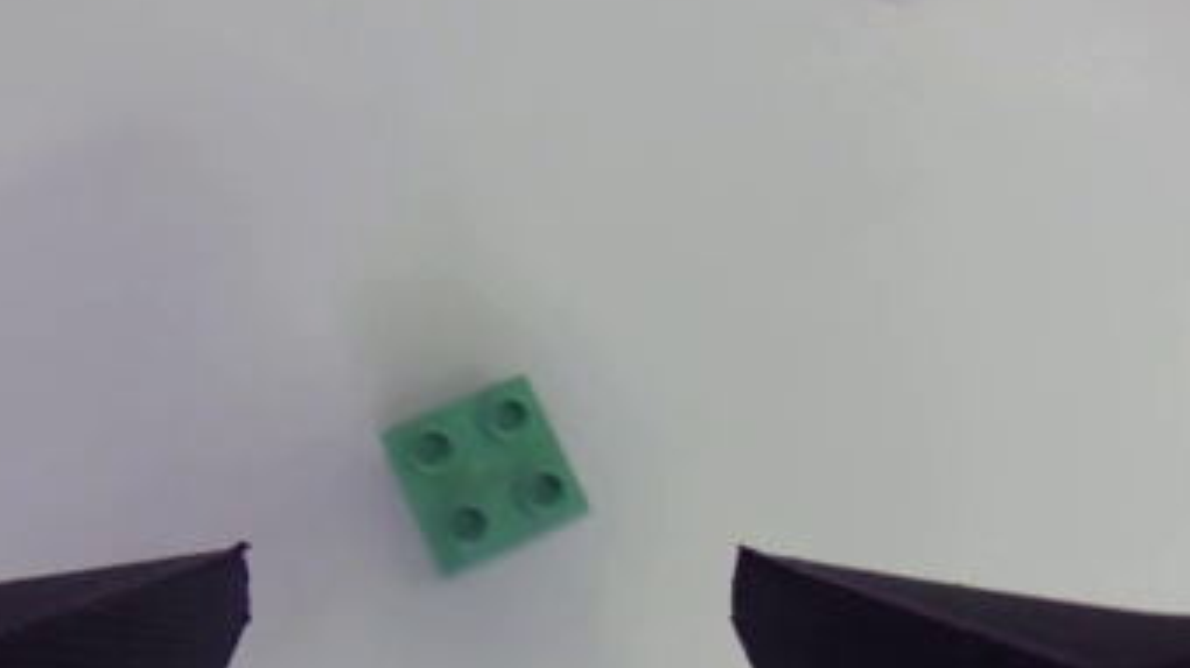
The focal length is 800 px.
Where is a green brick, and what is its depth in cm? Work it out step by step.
Position in the image: (481, 470)
Edges: (412, 506), (554, 440)
Size in pixels = √((554 - 412)² + (506 - 440)²) = 157 px
Physical size ≈ 3.2 cm
Depth = focal length · physical size / size in pixels = 800 · 3.2 / 157 = 16.3 cm
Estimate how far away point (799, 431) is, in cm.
18.0
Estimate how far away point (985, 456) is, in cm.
18.3
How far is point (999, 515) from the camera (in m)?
0.18
